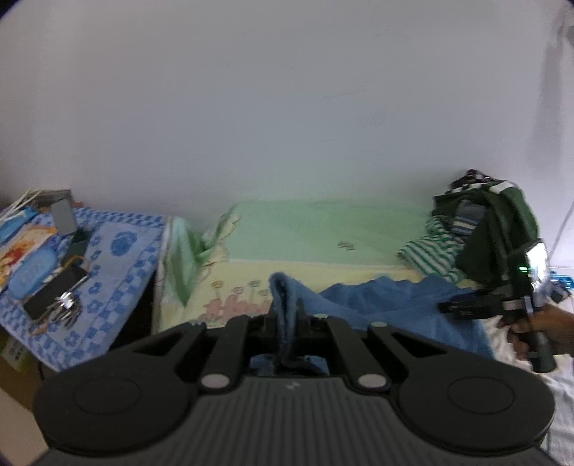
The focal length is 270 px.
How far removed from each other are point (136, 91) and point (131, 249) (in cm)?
38.8

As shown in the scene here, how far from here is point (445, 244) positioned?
511mm

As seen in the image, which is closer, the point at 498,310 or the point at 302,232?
the point at 498,310

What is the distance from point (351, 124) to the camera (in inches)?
22.21

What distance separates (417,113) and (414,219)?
0.887 ft

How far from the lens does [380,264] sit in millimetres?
507

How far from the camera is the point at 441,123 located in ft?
1.78

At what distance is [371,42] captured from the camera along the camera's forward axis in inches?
17.67

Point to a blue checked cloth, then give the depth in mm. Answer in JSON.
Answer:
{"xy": [108, 251], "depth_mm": 486}

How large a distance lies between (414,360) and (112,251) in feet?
1.99

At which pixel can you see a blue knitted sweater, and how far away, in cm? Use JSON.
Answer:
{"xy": [377, 301], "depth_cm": 41.3}

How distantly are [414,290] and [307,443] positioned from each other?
0.45 meters

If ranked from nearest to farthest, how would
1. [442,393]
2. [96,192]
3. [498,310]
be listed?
[442,393] < [498,310] < [96,192]

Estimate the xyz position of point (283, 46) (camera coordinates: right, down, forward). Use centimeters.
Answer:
(-2.4, -40.8, 46.4)

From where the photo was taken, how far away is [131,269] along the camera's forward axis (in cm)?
45.7

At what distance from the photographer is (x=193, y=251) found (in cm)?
64.0

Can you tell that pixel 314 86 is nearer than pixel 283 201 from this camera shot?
Yes

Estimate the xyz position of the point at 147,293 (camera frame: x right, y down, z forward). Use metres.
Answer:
(-0.295, 0.110, 0.471)

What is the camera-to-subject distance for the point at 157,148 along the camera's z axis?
0.59 meters
